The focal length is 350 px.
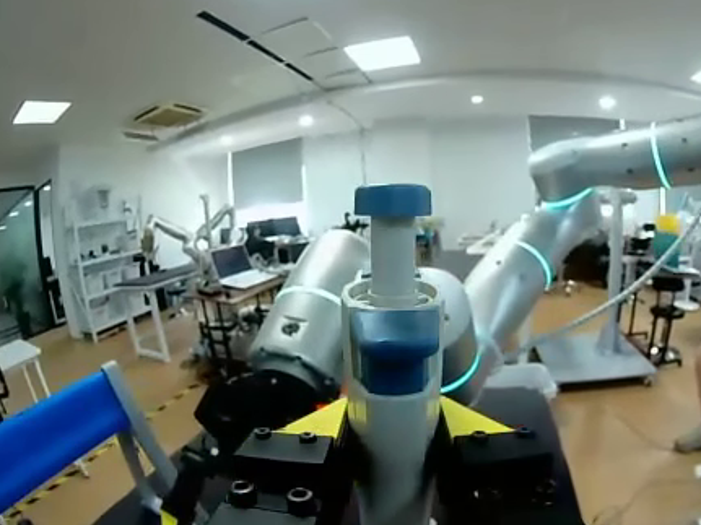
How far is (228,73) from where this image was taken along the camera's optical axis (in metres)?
2.852

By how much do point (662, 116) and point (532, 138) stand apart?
7.427 feet

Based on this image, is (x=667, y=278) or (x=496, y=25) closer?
(x=667, y=278)

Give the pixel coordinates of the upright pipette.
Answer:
(389, 338)

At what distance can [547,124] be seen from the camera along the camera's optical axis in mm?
4405

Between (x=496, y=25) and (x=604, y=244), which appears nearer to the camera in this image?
(x=496, y=25)

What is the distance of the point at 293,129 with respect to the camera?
16.514 ft

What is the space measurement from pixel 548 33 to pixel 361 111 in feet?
9.088

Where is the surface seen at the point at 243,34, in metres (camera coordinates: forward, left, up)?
(2.153, 0.879, 1.745)

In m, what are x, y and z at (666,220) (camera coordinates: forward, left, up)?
(2.929, -3.873, 0.574)

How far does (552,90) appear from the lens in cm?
317.9

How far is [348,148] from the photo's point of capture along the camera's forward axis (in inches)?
214.31

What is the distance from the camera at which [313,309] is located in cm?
32.2

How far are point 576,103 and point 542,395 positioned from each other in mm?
4607

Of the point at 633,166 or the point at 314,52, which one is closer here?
the point at 633,166

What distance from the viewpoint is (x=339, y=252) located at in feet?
1.288

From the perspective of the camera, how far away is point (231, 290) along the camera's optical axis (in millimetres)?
2154

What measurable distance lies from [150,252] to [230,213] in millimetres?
1036
